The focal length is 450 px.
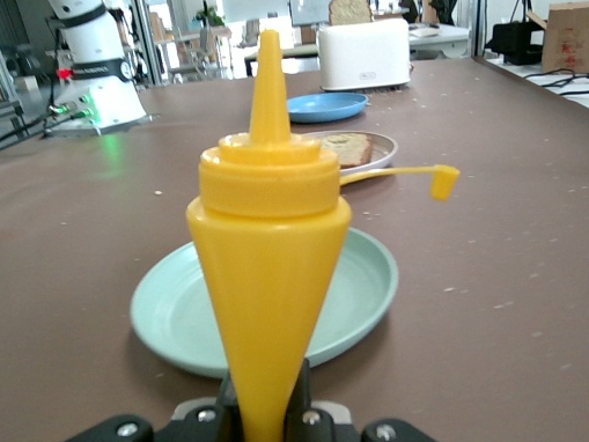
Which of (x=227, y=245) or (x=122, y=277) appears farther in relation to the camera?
(x=122, y=277)

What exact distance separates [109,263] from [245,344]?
37.4 cm

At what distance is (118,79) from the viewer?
41.02 inches

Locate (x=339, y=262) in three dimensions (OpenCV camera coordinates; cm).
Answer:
(3.9, 3.5, 38.8)

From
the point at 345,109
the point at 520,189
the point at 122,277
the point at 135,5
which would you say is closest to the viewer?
the point at 122,277

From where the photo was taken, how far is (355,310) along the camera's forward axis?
1.060 ft

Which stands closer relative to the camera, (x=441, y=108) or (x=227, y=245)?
(x=227, y=245)

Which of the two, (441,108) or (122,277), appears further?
(441,108)

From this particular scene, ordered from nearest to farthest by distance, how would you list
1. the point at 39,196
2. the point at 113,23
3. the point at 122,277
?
the point at 122,277 < the point at 39,196 < the point at 113,23

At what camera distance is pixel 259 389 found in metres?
0.122

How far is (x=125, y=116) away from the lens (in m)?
1.058

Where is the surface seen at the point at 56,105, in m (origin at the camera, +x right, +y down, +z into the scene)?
(-0.556, -0.269, 1.049)

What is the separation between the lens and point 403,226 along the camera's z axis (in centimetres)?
45.3

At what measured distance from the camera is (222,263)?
0.108 metres

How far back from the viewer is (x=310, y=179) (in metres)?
0.104

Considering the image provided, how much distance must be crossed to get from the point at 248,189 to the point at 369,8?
1154mm

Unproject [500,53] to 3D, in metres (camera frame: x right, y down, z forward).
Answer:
(0.658, -0.534, 1.409)

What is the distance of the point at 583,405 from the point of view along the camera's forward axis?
238 mm

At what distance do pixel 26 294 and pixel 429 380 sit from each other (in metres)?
0.356

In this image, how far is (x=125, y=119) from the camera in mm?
1058

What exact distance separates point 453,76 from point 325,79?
1.231ft

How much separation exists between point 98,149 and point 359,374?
759 mm

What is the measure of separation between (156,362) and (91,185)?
0.452 m
